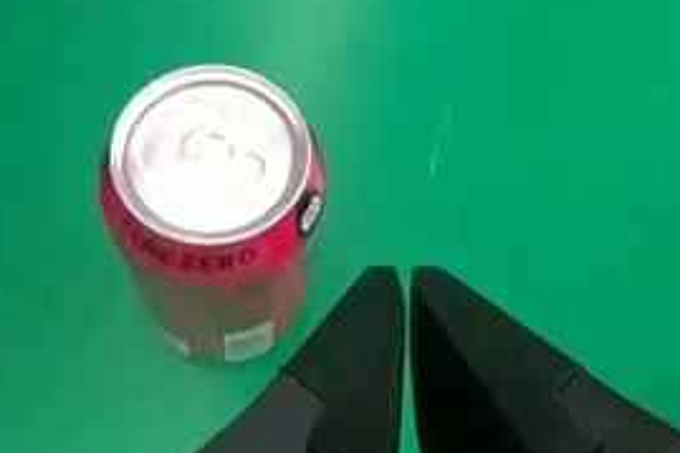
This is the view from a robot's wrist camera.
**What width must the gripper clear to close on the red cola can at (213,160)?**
5.8 centimetres

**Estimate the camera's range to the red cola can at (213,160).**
22.3 centimetres

